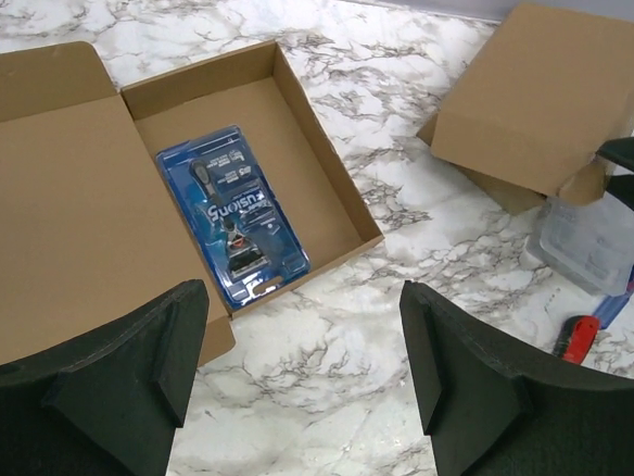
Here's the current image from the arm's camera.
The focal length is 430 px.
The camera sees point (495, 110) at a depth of 0.497 m.
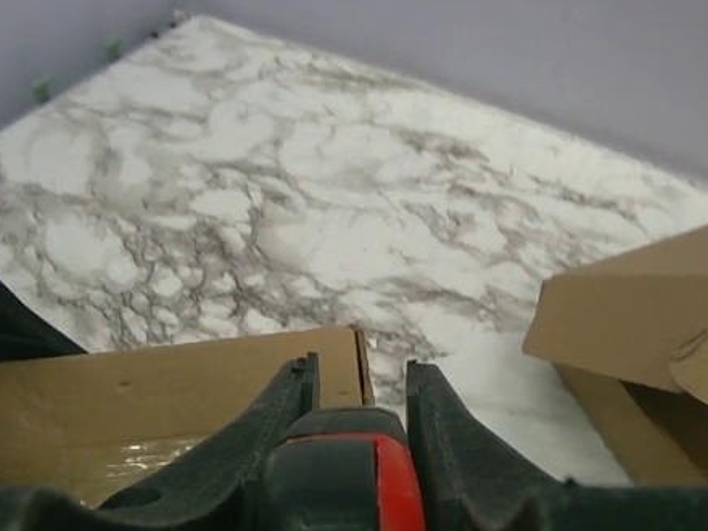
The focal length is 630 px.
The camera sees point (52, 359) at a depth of 0.231 m.
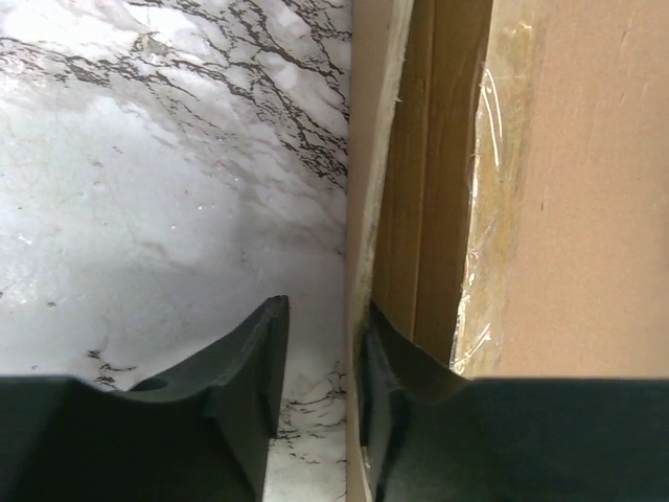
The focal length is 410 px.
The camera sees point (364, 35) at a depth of 0.136 m.
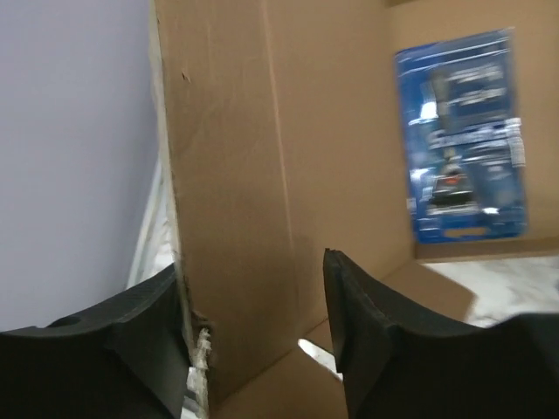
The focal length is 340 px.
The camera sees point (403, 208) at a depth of 0.333 m.
